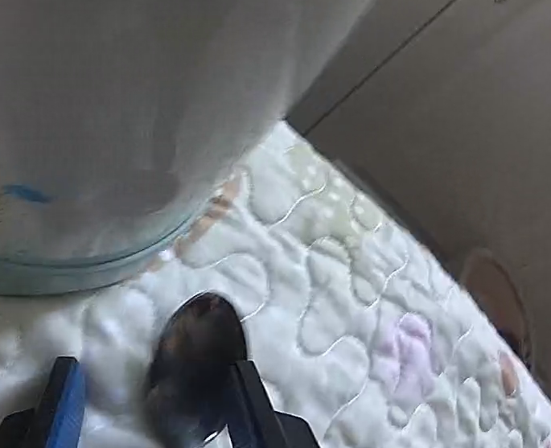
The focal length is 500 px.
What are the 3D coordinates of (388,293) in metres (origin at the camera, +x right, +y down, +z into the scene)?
(0.047, 0.027, 0.196)

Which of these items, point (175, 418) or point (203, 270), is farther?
point (203, 270)

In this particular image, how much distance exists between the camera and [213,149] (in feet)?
0.29

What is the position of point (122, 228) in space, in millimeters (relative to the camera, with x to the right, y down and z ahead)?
(-32, 1, 101)

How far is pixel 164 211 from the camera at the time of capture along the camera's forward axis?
0.10 metres

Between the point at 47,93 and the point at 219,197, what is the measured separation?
4.27 inches

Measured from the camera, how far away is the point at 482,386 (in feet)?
0.70

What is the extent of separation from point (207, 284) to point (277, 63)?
91 millimetres

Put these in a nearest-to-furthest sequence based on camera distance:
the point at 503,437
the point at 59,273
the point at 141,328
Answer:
1. the point at 59,273
2. the point at 141,328
3. the point at 503,437

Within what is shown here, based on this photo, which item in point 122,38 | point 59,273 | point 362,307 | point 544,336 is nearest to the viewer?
point 122,38

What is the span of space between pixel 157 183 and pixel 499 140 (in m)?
0.75

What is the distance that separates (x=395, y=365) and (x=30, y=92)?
16.3 cm

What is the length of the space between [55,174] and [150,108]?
0.02 metres

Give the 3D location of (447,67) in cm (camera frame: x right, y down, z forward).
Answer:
(26.3, -22.7, 68.0)

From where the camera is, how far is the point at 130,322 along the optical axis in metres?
0.13

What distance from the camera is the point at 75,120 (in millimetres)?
67

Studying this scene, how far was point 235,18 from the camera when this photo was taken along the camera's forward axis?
0.194ft

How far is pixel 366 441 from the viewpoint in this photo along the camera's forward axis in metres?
0.16

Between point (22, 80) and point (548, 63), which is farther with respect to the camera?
point (548, 63)

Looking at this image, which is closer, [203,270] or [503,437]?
[203,270]

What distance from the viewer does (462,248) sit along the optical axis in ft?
2.96

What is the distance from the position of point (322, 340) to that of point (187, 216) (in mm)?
70

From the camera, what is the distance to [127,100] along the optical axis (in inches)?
2.61
